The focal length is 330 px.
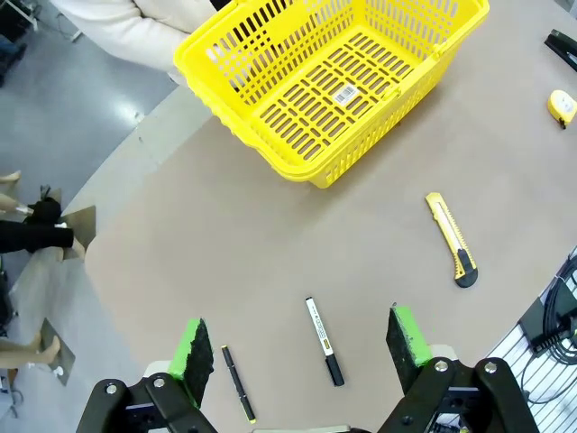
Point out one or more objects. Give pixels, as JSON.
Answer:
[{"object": "basket", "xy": [290, 153]}]

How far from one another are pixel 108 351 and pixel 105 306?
4.294 ft

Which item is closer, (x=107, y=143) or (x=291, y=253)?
(x=291, y=253)

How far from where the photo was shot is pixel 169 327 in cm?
50.4

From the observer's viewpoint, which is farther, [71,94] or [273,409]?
[71,94]

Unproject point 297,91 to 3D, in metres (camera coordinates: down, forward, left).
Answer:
(-0.216, 0.526, -0.019)

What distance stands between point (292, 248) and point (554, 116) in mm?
518

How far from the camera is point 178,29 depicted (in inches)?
18.64

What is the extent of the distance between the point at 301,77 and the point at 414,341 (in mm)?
510

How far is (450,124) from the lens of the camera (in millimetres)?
460

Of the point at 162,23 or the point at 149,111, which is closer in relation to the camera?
the point at 162,23

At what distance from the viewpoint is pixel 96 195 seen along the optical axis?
173.6 centimetres

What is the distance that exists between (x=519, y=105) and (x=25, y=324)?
2.837 meters

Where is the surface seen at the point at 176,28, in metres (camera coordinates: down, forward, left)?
(-0.327, 0.472, 0.190)

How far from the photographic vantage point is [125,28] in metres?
0.422

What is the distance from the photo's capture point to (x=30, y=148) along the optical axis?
2056mm

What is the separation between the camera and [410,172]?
462mm

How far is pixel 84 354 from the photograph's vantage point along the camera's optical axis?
1.565 m
